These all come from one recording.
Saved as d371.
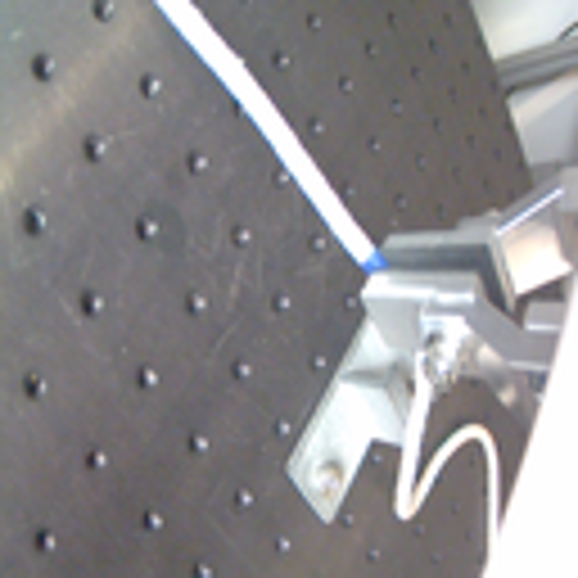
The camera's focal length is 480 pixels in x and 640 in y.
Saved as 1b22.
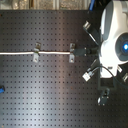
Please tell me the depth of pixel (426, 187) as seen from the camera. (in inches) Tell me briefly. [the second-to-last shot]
Depth: 9.3 inches.
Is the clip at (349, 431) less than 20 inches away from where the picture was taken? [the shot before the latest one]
Yes
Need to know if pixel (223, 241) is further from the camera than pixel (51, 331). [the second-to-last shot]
Yes
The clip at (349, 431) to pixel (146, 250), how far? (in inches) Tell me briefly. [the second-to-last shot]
About 4.0 inches.
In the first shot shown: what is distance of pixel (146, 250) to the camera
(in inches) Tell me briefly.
It's about 5.9 inches away.
